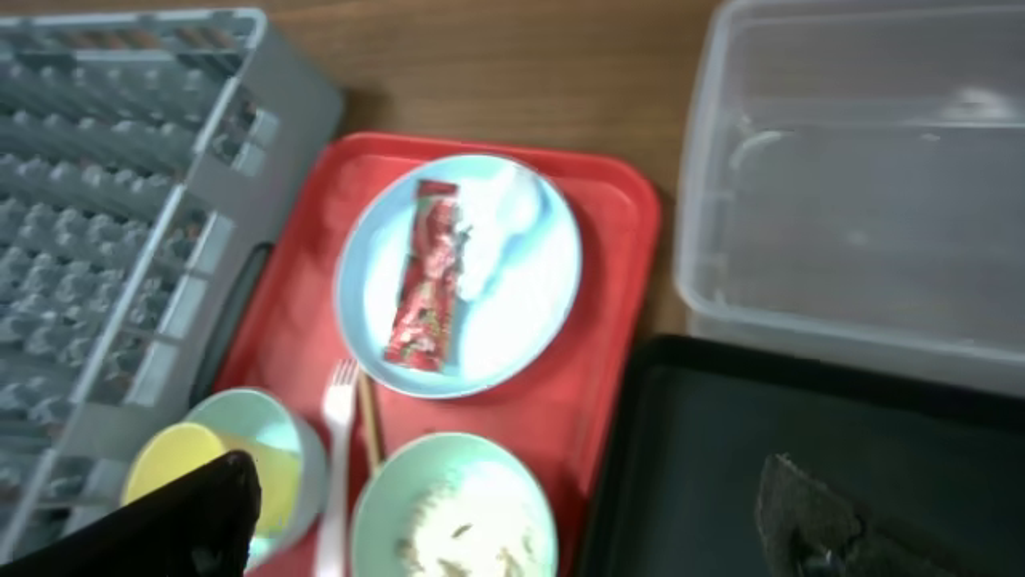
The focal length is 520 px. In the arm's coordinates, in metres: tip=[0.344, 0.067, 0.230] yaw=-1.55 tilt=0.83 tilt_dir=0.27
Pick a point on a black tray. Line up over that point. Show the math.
Black tray: at (723, 465)
Going straight down, the gripper lands at: (611, 487)
Gap right in the picture ≈ 0.063 m
Gap up in the picture ≈ 0.012 m
Picture right, in the arm's axes = (cos(yaw), sin(yaw)) = (cos(-1.55), sin(-1.55)) = (0.021, -1.000)
Picture up, in the arm's axes = (-sin(yaw), cos(yaw)) = (1.000, 0.021)
Move = gap right × picture right + gap up × picture up = 0.063 × (0.021, -1.000) + 0.012 × (1.000, 0.021) = (0.013, -0.063) m
New position = tip + move = (0.344, 0.067) + (0.013, -0.063) = (0.357, 0.004) m
Length of the move = √(0.013² + (-0.063)²) = 0.064 m
Lined up before moving (within 0.02 m)? 0.064 ≥ 0.02, so no
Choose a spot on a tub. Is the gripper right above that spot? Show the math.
Tub: at (867, 177)
Going straight down, the gripper lands at: (611, 487)
Gap right in the picture ≈ 0.172 m
Gap up in the picture ≈ 0.182 m
Picture right, in the arm's axes = (cos(yaw), sin(yaw)) = (cos(-1.55), sin(-1.55)) = (0.021, -1.000)
Picture up, in the arm's axes = (-sin(yaw), cos(yaw)) = (1.000, 0.021)
Move = gap right × picture right + gap up × picture up = 0.172 × (0.021, -1.000) + 0.182 × (1.000, 0.021) = (0.186, -0.168) m
New position = tip + move = (0.344, 0.067) + (0.186, -0.168) = (0.530, -0.101) m
Length of the move = √(0.186² + (-0.168)²) = 0.251 m
Lined up (within 0.02 m)? 0.251 ≥ 0.02, so no
